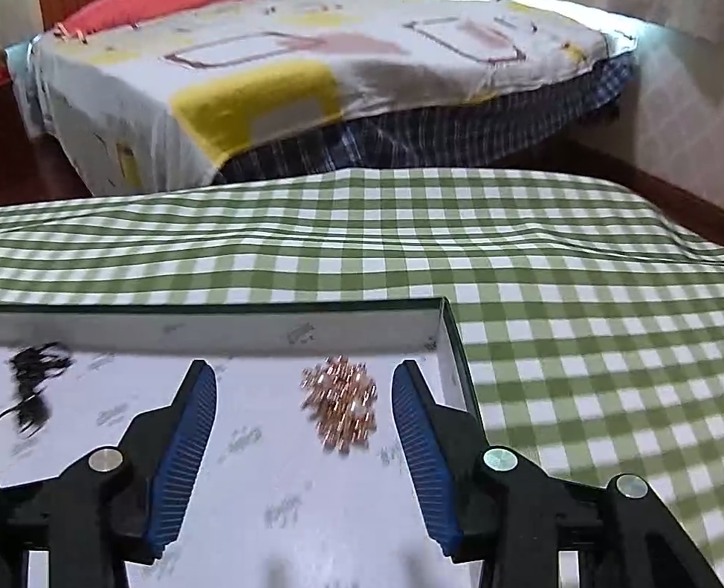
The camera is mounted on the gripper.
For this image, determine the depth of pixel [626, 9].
104 cm
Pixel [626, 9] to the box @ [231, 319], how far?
150 cm
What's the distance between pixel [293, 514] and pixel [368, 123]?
53 cm
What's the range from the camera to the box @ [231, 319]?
24 cm
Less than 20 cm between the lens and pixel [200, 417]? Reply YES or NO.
YES
